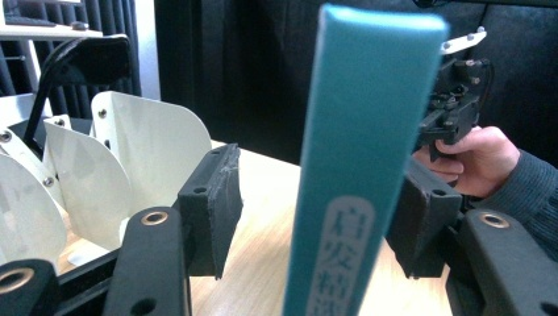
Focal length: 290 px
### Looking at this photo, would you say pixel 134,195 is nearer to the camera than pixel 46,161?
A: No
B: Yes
A

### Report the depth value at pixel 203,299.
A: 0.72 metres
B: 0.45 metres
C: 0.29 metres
C

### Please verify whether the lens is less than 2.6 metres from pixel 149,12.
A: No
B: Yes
B

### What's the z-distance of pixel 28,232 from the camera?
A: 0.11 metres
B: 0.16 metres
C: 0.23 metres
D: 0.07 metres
C

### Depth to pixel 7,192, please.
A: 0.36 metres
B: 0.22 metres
B

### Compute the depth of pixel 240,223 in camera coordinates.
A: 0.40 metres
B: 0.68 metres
A

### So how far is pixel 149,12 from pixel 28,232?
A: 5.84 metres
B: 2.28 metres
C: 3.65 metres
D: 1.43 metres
B

